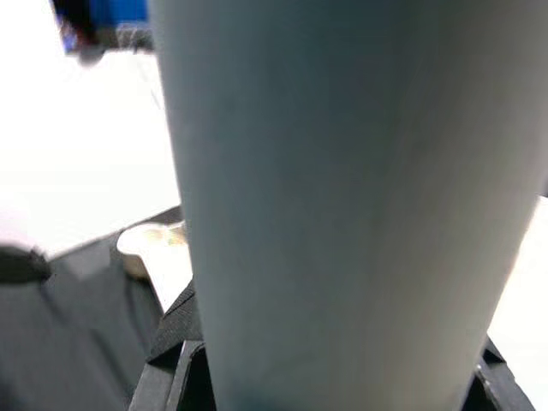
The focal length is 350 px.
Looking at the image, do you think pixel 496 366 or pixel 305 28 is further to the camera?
pixel 496 366

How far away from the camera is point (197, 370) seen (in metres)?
0.064

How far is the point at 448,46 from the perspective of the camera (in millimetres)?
36

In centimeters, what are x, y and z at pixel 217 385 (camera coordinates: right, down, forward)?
(-1.1, 3.5, 6.5)

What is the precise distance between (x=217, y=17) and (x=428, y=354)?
0.057m

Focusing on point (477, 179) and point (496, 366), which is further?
point (496, 366)

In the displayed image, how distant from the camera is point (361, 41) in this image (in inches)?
1.40

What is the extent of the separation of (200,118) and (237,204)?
12mm

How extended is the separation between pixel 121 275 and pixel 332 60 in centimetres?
43.1

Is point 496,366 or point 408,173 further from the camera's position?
point 496,366

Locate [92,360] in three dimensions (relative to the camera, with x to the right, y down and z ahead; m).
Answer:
(-0.160, 0.141, 0.302)

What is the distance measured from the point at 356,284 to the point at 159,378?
0.040m

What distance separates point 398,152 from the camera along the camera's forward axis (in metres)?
0.040

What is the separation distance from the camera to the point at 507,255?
0.163 ft

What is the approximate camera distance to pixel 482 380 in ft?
0.200

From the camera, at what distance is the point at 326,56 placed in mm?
36

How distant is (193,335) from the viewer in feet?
0.220

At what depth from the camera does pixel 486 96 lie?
0.038 metres

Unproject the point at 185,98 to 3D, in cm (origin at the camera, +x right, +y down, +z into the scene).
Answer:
(-1.1, -1.3, 4.4)

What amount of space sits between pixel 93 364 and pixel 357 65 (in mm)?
348

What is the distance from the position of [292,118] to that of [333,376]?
0.138 ft
